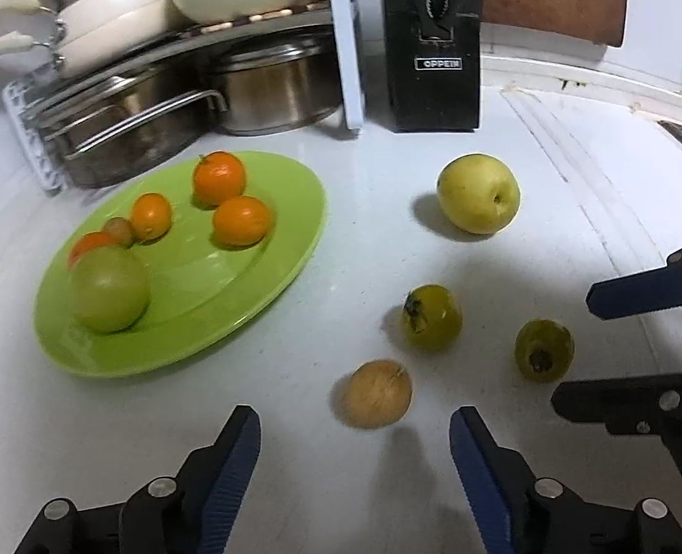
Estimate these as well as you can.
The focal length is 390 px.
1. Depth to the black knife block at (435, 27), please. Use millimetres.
Somewhere near 280 millimetres.
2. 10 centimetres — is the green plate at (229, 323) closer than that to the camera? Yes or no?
No.
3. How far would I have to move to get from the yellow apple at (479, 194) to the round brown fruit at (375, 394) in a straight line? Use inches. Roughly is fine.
Best guess: 5 inches.
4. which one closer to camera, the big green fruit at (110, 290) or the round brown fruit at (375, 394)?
The round brown fruit is in front.
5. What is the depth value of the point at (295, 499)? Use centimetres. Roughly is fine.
It's roughly 13 centimetres from the lens.
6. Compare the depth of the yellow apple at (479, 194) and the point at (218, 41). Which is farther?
The point at (218, 41) sits farther back.
